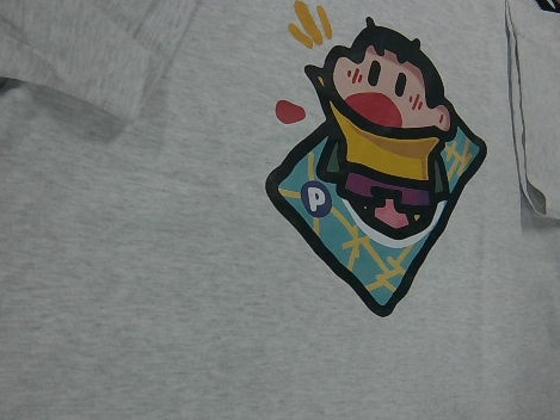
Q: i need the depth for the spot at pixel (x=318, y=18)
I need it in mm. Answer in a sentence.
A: The range from the camera to the spot at pixel (x=318, y=18) is 381 millimetres.
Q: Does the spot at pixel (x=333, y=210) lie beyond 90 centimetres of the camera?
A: No
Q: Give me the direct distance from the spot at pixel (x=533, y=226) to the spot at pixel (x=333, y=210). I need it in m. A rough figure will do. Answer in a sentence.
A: In the real scene, the spot at pixel (x=533, y=226) and the spot at pixel (x=333, y=210) are separated by 0.23 metres, point to point.
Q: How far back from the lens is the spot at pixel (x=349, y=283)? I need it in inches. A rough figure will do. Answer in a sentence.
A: In this image, the depth of the spot at pixel (x=349, y=283) is roughly 16 inches.
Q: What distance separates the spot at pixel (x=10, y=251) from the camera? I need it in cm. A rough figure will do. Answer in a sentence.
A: The range from the camera to the spot at pixel (x=10, y=251) is 27 centimetres.
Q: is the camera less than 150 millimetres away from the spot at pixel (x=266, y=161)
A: No
